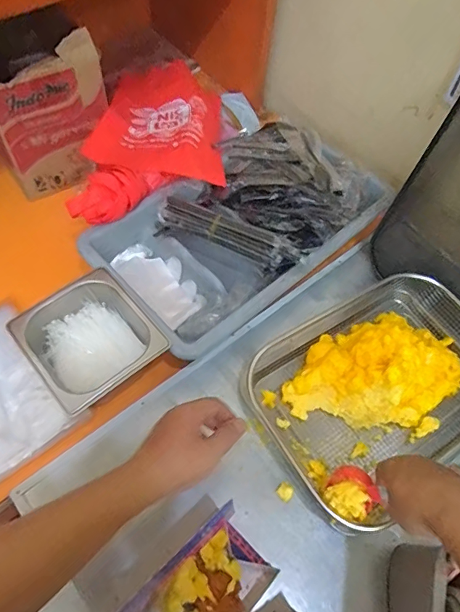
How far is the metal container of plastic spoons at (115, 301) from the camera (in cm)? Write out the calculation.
Edges: (37, 372), (136, 303)
Physical span ~ 17.5 cm
Span in the image = sqrt((136 - 37)**2 + (372 - 303)**2) = 121 px
Focal length ~ 450 px
Distance = focal length * physical span / span in the image = 450 * 17.5 / 121 = 65.1 cm
